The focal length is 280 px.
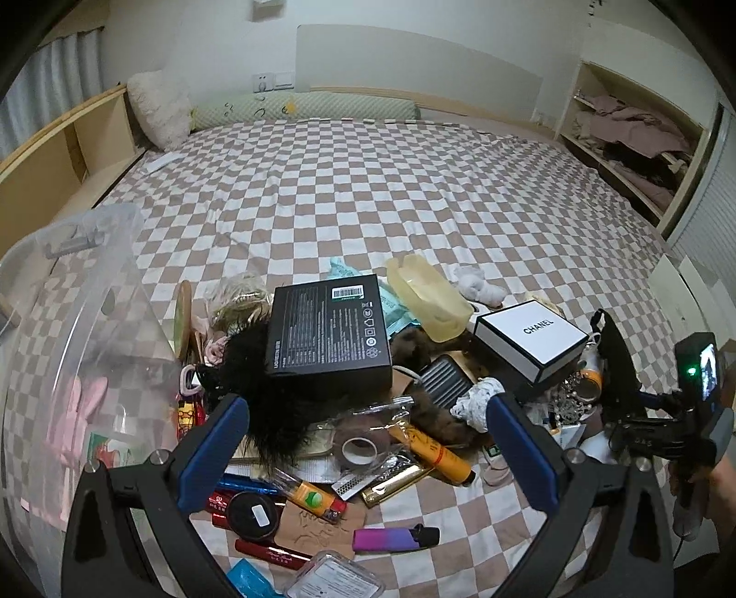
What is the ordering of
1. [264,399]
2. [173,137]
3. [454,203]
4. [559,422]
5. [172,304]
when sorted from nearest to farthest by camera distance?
1. [264,399]
2. [559,422]
3. [172,304]
4. [454,203]
5. [173,137]

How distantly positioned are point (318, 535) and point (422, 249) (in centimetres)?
42.0

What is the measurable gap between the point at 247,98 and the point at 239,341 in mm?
1012

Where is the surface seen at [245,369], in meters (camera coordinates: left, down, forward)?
(0.099, 0.045, 0.215)

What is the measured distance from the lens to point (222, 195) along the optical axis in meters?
0.51

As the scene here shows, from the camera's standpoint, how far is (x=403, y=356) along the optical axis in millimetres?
276

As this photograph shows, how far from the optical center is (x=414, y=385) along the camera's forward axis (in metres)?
0.25

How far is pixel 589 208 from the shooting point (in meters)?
0.66

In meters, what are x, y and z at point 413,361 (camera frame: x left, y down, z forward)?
(-0.048, 0.046, 0.276)

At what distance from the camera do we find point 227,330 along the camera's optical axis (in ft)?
1.04

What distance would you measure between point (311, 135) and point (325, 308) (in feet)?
2.42

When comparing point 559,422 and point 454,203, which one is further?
point 454,203

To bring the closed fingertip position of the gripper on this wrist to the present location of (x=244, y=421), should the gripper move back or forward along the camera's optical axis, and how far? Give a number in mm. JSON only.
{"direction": "back", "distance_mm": 28}

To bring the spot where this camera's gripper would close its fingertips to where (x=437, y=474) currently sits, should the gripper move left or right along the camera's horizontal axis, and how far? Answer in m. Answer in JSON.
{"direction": "right", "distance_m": 0.072}

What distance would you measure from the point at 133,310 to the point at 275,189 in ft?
1.44

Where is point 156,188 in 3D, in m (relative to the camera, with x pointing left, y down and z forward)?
(0.513, -0.310, 0.503)

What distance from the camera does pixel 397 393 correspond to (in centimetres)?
23.5

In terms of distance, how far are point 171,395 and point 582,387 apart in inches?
18.02

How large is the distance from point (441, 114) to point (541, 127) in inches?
24.94

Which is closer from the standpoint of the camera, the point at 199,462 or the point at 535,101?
the point at 199,462

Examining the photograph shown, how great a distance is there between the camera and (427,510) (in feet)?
0.73

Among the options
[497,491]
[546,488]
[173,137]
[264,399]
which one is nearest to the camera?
[546,488]

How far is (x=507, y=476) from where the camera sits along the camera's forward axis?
0.24 meters

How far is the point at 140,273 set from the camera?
0.36 metres

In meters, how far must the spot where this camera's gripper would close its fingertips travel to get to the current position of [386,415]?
0.11

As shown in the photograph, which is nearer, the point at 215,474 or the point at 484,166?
the point at 215,474

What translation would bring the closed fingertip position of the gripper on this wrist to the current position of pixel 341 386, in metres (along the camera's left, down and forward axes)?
(0.018, 0.020, 0.083)
